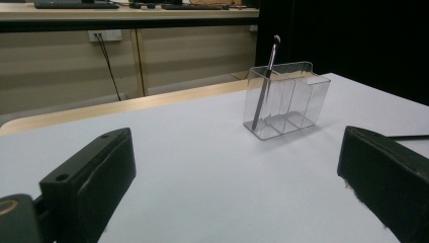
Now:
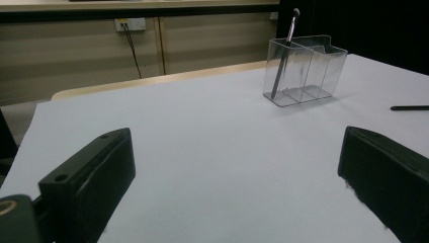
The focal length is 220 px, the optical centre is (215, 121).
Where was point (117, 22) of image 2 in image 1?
[91, 32]
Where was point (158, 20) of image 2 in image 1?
[135, 31]
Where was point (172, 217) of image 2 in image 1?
out of view
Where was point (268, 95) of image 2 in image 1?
[249, 126]
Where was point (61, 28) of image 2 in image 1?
[26, 38]
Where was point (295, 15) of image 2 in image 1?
[276, 42]
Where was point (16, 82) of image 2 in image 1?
out of view
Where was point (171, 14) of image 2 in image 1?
[148, 26]
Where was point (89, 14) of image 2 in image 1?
[57, 25]
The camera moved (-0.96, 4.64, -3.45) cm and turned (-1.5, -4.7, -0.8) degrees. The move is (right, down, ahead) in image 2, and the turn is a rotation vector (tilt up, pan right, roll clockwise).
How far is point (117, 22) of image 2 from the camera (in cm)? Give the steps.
Same point in image 1: (91, 32)
Lens distortion: small
With the camera's turn undone = (91, 32) rotated by (1.5, 4.7, 0.8) degrees = (114, 28)
Disparity in y = 28 − 22 = 6 px, too small to triangulate
Depth by eye ≈ 127.1 cm
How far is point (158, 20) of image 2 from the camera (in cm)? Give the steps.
Same point in image 1: (135, 31)
Lens distortion: small
With the camera's turn undone = (135, 31) rotated by (1.5, 4.7, 0.8) degrees = (155, 26)
Disparity in y = 26 − 20 = 6 px, too small to triangulate
Depth by eye ≈ 139.6 cm
